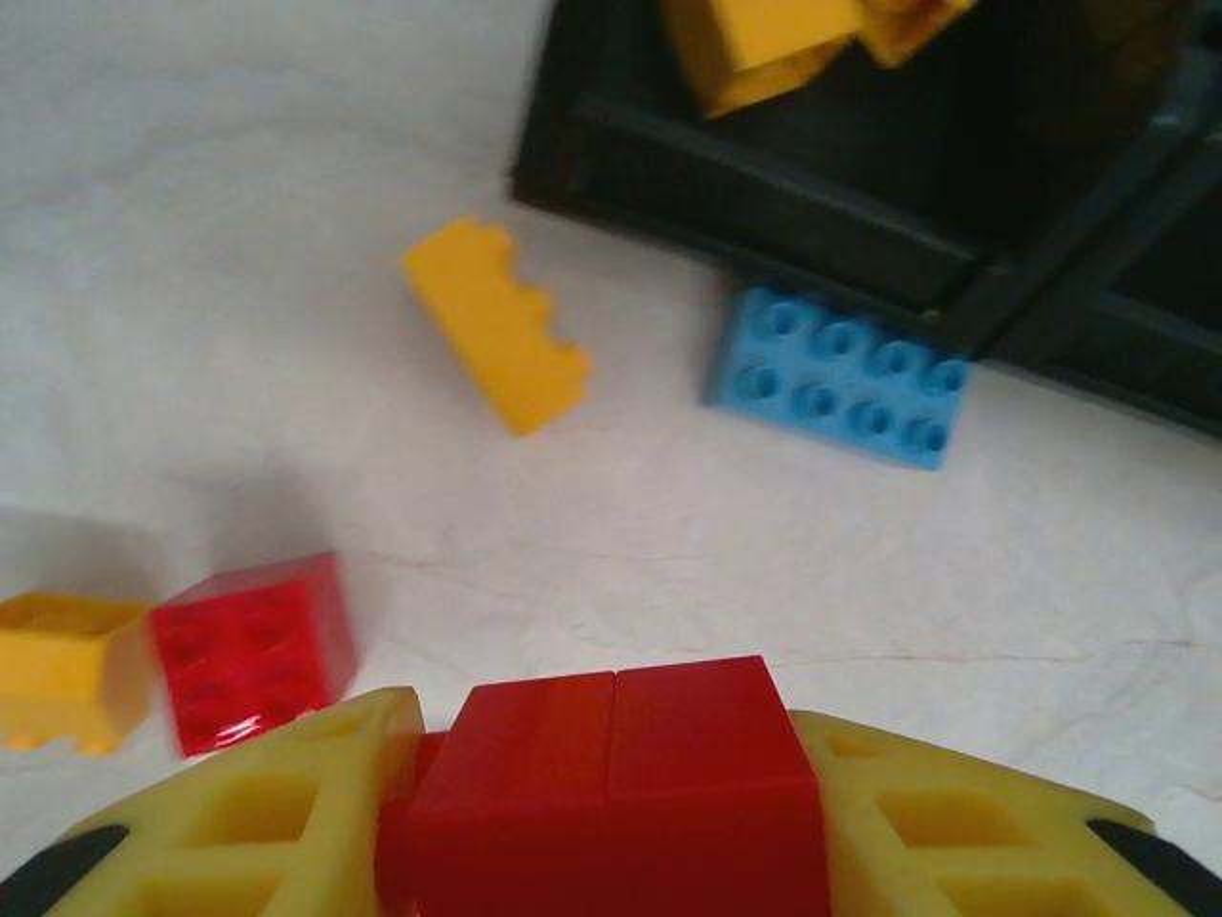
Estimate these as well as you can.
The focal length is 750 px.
**i wonder if the yellow lego at <493, 319> is wider than 1 cm
(A) No
(B) Yes**
B

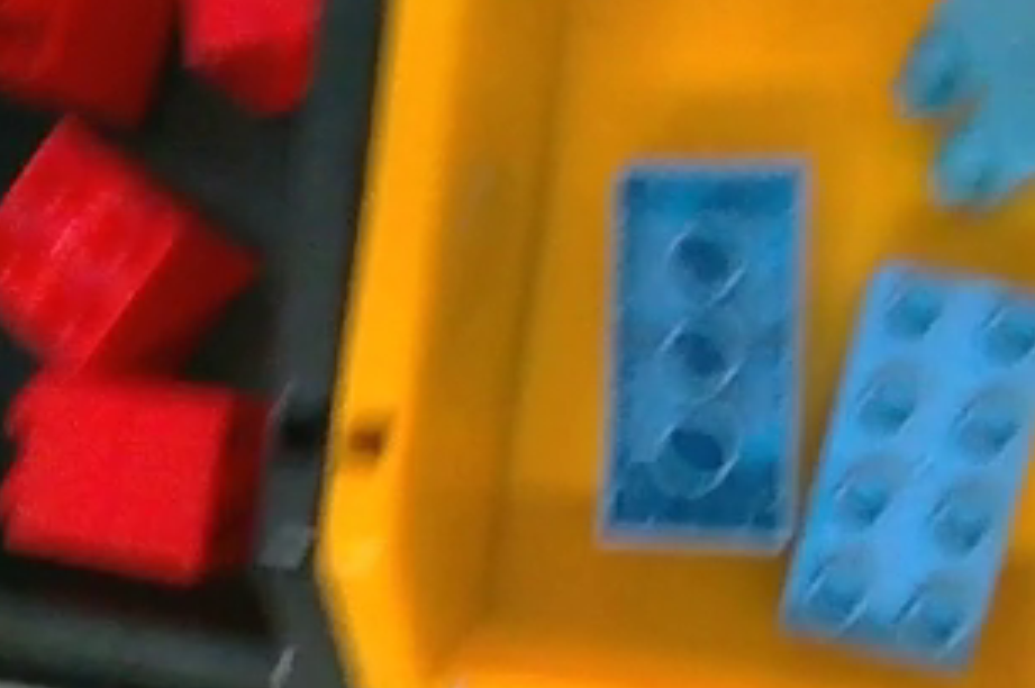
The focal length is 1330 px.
**i wonder if the blue brick at <949, 379> is wider than 1 cm
(A) No
(B) Yes**
B

